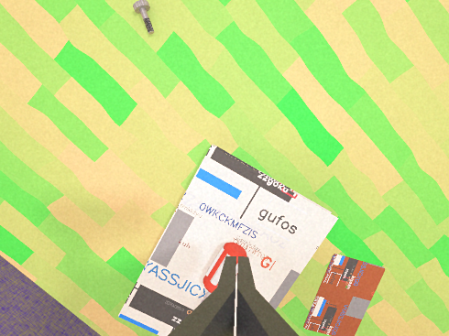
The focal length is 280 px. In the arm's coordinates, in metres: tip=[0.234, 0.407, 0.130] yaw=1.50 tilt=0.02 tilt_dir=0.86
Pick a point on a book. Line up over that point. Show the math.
Book: pixel (216, 221)
Where the gripper would land: (235, 215)
Offset right in the image ≈ -0.016 m
Offset up in the image ≈ -0.006 m
Image right, in the arm's axes = (cos(yaw), sin(yaw)) = (cos(1.50), sin(1.50)) = (0.071, 0.997)
Image up, in the arm's axes = (-sin(yaw), cos(yaw)) = (-0.997, 0.071)
Move = offset right · image right + offset up · image up = -0.016 · (0.071, 0.997) + (-0.006) · (-0.997, 0.071) = (0.005, -0.016) m
Goal = tip + move = (0.234, 0.407) + (0.005, -0.016) = (0.239, 0.391) m
Length of the move = √(0.005² + (-0.016)²) = 0.017 m
Lined up to begin with (within 0.02 m)? 0.017 < 0.02, so yes
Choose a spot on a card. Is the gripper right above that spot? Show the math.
Card: pixel (343, 297)
Where the gripper would land: (235, 215)
Offset right in the image ≈ 0.108 m
Offset up in the image ≈ -0.088 m
Image right, in the arm's axes = (cos(yaw), sin(yaw)) = (cos(1.50), sin(1.50)) = (0.071, 0.997)
Image up, in the arm's axes = (-sin(yaw), cos(yaw)) = (-0.997, 0.071)
Move = offset right · image right + offset up · image up = 0.108 · (0.071, 0.997) + (-0.088) · (-0.997, 0.071) = (0.095, 0.101) m
Goal = tip + move = (0.234, 0.407) + (0.095, 0.101) = (0.329, 0.508) m
Length of the move = √(0.095² + 0.101²) = 0.139 m
Lined up (within 0.02 m)? 0.139 ≥ 0.02, so no
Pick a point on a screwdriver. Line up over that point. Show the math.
Screwdriver: pixel (217, 266)
Where the gripper would land: (235, 215)
Offset right in the image ≈ -0.013 m
Offset up in the image ≈ -0.037 m
Image right, in the arm's axes = (cos(yaw), sin(yaw)) = (cos(1.50), sin(1.50)) = (0.071, 0.997)
Image up, in the arm's axes = (-sin(yaw), cos(yaw)) = (-0.997, 0.071)
Move = offset right · image right + offset up · image up = -0.013 · (0.071, 0.997) + (-0.037) · (-0.997, 0.071) = (0.036, -0.016) m
Goal = tip + move = (0.234, 0.407) + (0.036, -0.016) = (0.270, 0.391) m
Length of the move = √(0.036² + (-0.016)²) = 0.039 m
Lined up to begin with (within 0.02 m)? 0.039 ≥ 0.02, so no
